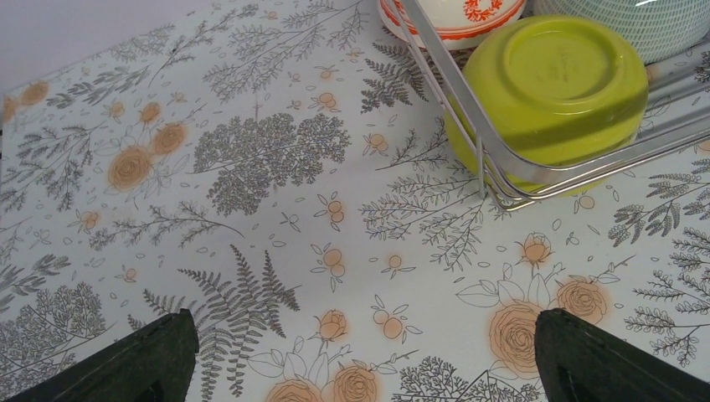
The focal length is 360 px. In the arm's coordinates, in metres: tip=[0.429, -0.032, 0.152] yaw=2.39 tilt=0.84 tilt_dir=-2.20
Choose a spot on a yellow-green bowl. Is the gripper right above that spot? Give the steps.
Yellow-green bowl: at (555, 71)
Going straight down, the gripper lands at: (396, 343)
Offset right in the picture: about 0.093 m
Offset up in the picture: about 0.129 m
Picture right, in the arm's axes = (cos(yaw), sin(yaw)) = (cos(2.39), sin(2.39)) = (-0.731, 0.683)
Picture up, in the arm's axes = (-sin(yaw), cos(yaw)) = (-0.683, -0.731)
Move = offset right * picture right + offset up * picture up = 0.093 * (-0.731, 0.683) + 0.129 * (-0.683, -0.731) = (-0.156, -0.031) m
Target = tip + move = (0.429, -0.032) + (-0.156, -0.031) = (0.273, -0.063) m
Length of the move = sqrt((-0.156)^2 + (-0.031)^2) = 0.159 m
Lined up (within 0.02 m)? 0.159 >= 0.02, so no
